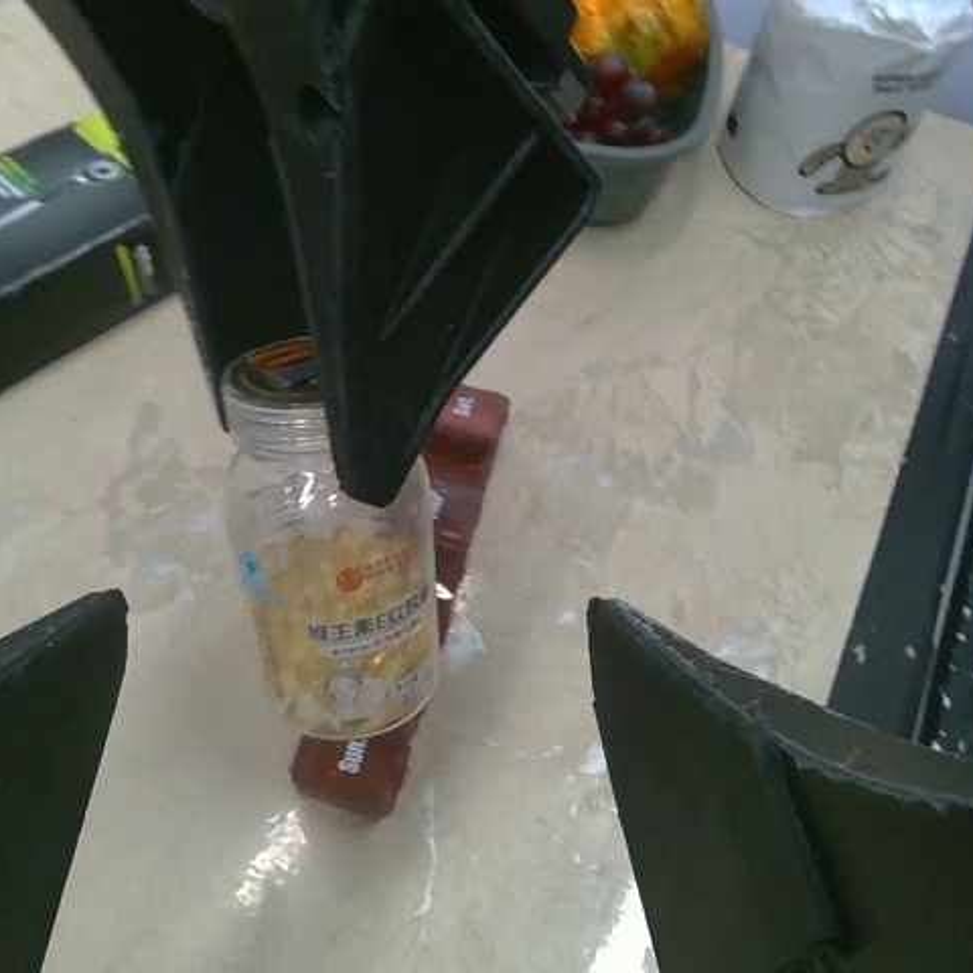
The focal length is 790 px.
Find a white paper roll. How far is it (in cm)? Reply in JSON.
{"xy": [842, 102], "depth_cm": 44.5}
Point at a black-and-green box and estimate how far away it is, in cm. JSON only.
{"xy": [11, 254], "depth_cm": 37.4}
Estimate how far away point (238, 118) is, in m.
0.170
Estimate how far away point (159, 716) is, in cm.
30.9
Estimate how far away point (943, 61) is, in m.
0.431
